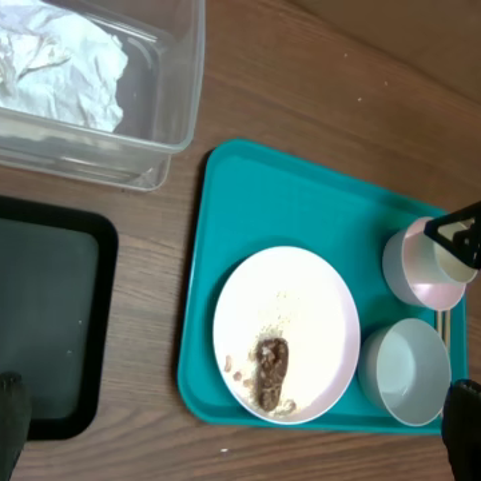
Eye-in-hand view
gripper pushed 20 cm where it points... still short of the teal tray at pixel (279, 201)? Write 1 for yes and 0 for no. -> 1
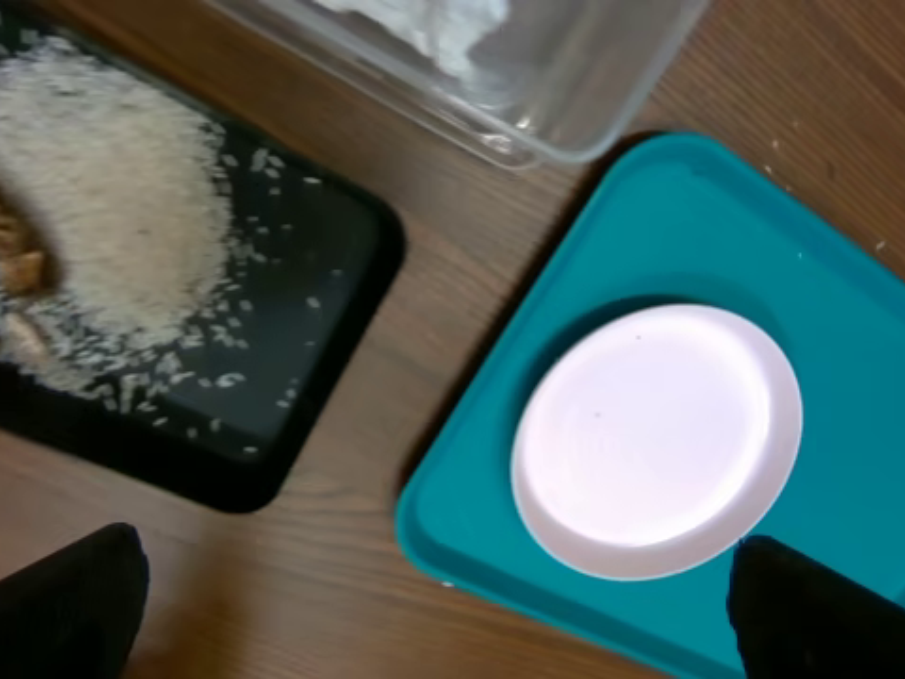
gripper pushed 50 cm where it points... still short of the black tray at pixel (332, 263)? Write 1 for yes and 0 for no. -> 0
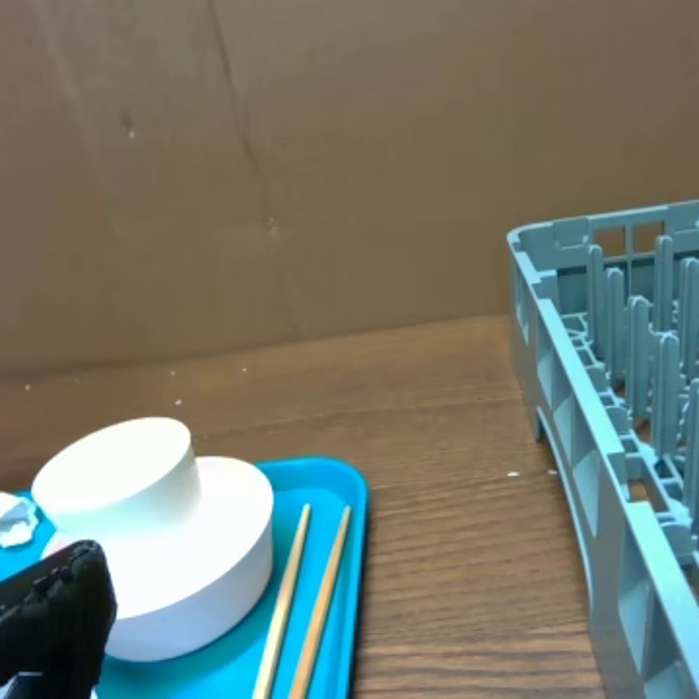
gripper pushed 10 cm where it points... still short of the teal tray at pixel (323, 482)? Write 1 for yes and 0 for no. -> 1
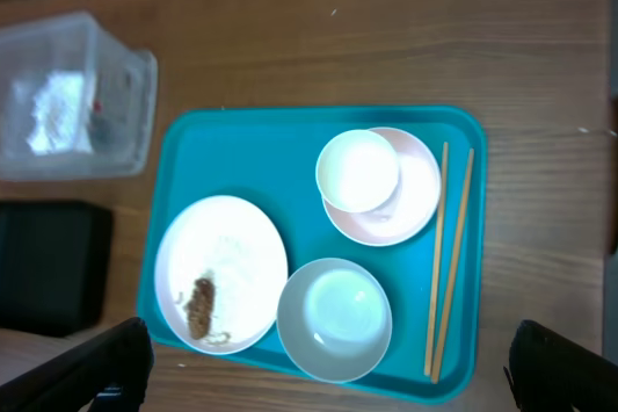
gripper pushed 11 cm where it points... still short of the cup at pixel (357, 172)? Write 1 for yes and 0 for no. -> 1
